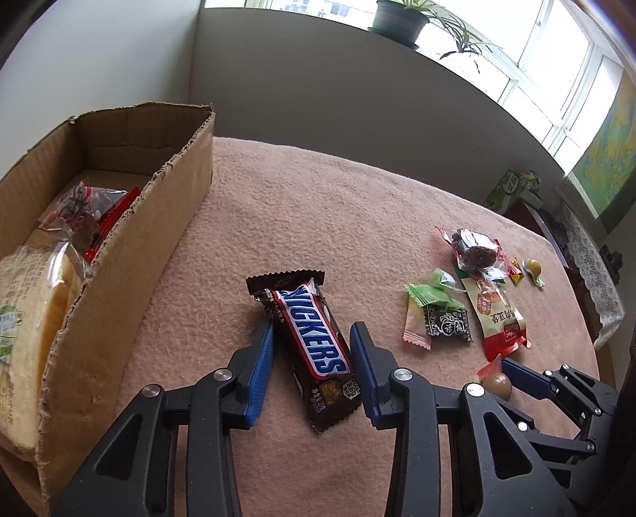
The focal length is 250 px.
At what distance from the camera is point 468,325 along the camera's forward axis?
0.532ft

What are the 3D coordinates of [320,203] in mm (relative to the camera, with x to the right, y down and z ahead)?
(2, -44, 197)

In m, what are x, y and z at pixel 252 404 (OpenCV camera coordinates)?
(-0.021, 0.048, 0.068)

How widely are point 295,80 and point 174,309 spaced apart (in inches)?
24.54

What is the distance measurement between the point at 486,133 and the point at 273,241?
846 mm

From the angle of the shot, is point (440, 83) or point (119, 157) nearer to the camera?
point (119, 157)

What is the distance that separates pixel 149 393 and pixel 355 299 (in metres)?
0.123

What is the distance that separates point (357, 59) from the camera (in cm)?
46.4

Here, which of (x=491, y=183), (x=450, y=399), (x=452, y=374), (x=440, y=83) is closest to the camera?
(x=450, y=399)

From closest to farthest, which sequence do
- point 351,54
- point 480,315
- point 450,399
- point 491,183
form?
point 450,399, point 480,315, point 351,54, point 491,183

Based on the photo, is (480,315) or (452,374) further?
(480,315)

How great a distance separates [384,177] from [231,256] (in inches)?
7.52

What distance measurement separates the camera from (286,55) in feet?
1.474

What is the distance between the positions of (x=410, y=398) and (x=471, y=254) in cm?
17.0

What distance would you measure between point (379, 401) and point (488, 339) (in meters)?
0.145

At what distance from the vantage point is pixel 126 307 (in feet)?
0.260

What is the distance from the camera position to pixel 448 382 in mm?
128

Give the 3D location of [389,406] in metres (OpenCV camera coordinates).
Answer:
(0.023, 0.047, 0.066)

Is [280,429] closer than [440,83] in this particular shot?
Yes

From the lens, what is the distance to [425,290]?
0.525 ft

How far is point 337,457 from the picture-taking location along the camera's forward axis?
0.288 feet

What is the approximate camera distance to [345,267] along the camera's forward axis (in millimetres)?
163

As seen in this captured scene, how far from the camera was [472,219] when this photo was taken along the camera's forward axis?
10.70 inches
